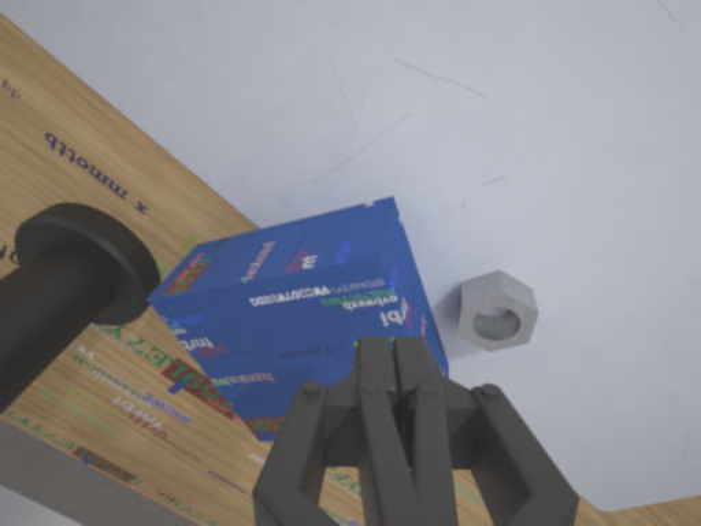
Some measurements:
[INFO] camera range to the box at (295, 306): 19.0 cm
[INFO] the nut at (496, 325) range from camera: 23.2 cm
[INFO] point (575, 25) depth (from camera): 15.1 cm
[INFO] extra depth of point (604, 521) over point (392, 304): 17.0 cm
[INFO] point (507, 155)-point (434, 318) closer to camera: Point (507, 155)
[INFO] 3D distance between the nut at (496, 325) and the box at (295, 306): 12.0 cm
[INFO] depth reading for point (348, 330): 19.2 cm
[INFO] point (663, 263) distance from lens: 19.9 cm
